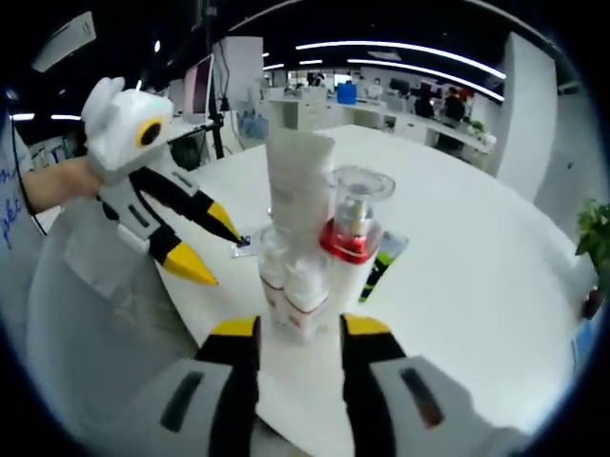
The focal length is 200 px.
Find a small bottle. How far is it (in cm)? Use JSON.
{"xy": [306, 289], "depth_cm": 12.6}
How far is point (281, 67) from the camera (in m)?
4.284
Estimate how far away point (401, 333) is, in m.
0.184
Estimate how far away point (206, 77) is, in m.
0.457
